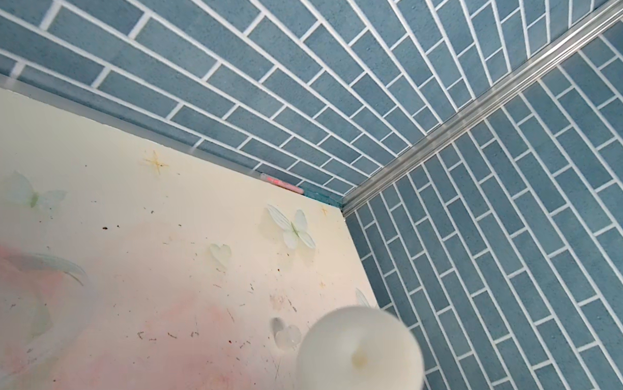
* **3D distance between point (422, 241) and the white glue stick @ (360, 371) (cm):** 75
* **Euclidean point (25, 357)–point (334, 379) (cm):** 32
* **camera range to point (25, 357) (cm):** 28
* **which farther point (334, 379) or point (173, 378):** point (173, 378)
